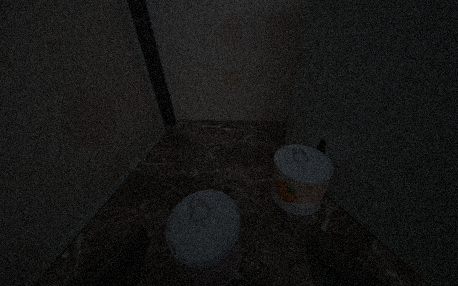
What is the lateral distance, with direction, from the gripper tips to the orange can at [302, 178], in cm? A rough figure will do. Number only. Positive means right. 10
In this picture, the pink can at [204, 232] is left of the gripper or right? left
